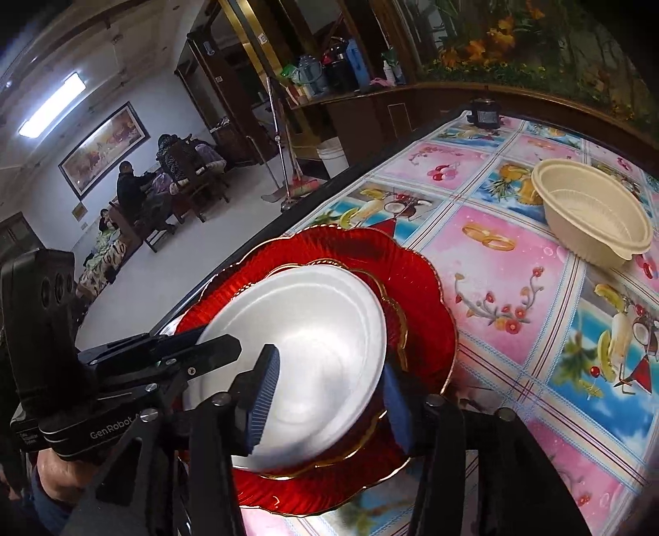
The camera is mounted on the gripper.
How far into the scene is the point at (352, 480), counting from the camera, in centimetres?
8.5
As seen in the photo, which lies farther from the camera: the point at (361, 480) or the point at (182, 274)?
point at (182, 274)
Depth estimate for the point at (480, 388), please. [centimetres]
12.5
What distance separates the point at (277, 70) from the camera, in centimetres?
143.4
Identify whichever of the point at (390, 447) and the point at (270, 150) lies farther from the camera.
point at (270, 150)
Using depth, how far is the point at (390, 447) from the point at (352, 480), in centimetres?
2.3
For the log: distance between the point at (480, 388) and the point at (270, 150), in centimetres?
383.8
